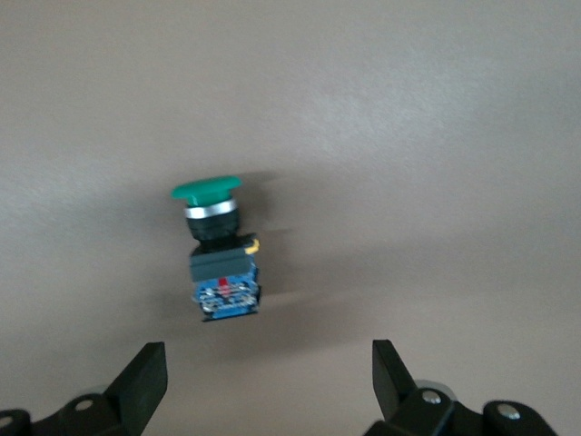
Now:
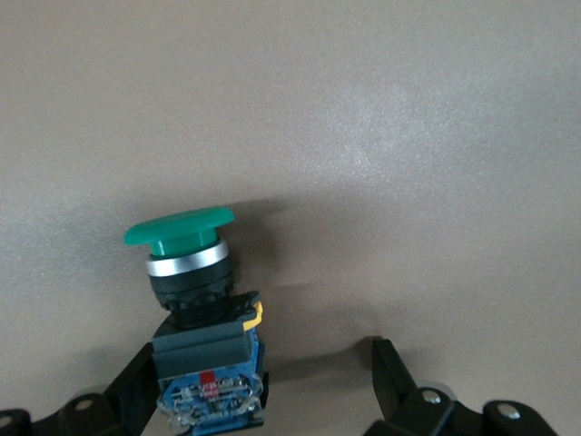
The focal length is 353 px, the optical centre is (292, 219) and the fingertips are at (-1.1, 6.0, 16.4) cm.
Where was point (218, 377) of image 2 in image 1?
[229, 282]
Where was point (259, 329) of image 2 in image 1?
[255, 258]
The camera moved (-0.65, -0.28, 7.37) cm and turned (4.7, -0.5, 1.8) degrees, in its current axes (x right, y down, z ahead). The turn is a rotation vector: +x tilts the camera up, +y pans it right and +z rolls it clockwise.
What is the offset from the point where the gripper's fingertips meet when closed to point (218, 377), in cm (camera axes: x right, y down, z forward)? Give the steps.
Match in image 1: (229, 282)
Lens distortion: small
With the camera's turn undone = (229, 282) rotated by (-4.7, 0.5, -1.8) degrees = (234, 314)
Parallax in y = 314 - 377 = -63 px
Pixels from centre = 314 - 219 = 95 px
Depth = (focal length * move down - pixels from centre * move ahead) / parallax = (353 * (-0.28) - 95 * 7.37) / (-63) = (-98.84 - 700.15) / (-63) = -798.99 / (-63) = 12.7 cm
Right of the camera = (x - centre x) * depth / focal length = (218 - 292) * 12.7 / 353 = -2.7 cm
Down from the camera = (y - centre y) * depth / focal length = (377 - 219) * 12.7 / 353 = 5.7 cm
Offset = (right, down, depth) - fingertips = (-2.7, 5.7, 12.7) - (-1.1, 6.0, 16.4) = (-1.6, -0.3, -3.7) cm
Would the fingertips close on that exact spot? maybe
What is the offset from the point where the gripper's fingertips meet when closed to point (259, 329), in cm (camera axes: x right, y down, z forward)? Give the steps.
Match in image 1: (255, 258)
Lens distortion: small
With the camera's turn undone = (255, 258) rotated by (-4.7, 0.5, -1.8) degrees = (259, 289)
Parallax in y = 289 - 329 = -40 px
Pixels from centre = 289 - 219 = 70 px
Depth = (focal length * move down - pixels from centre * move ahead) / parallax = (353 * (-0.28) - 70 * 7.37) / (-40) = (-98.84 - 515.9) / (-40) = -614.74 / (-40) = 15.4 cm
Right of the camera = (x - centre x) * depth / focal length = (259 - 292) * 15.4 / 353 = -1.4 cm
Down from the camera = (y - centre y) * depth / focal length = (329 - 219) * 15.4 / 353 = 4.8 cm
Offset = (right, down, depth) - fingertips = (-1.4, 4.8, 15.4) - (-1.1, 6.0, 16.4) = (-0.3, -1.2, -1.0) cm
Would the fingertips close on that exact spot? maybe
